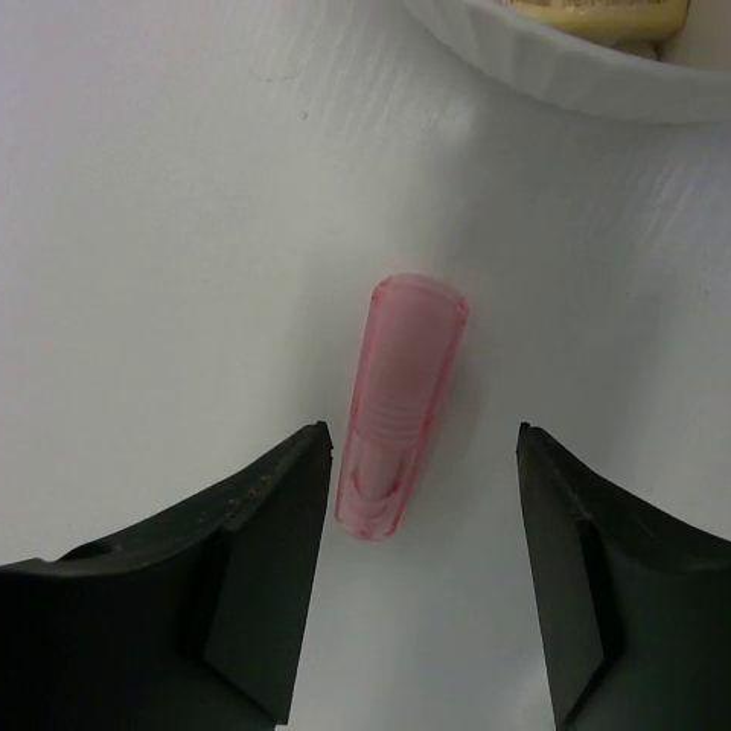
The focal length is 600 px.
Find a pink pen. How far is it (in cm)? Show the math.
Position in the image: (401, 404)
Endpoints: (351, 397), (437, 418)
Span in pixels = sqrt((437 - 351)^2 + (418 - 397)^2) = 89 px
Real span ≈ 2.7 cm
Distance = focal length * real span / span in pixels = 600 * 2.7 / 89 = 18.2 cm
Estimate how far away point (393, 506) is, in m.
0.189
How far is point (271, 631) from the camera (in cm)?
10.2
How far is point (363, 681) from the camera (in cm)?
21.8
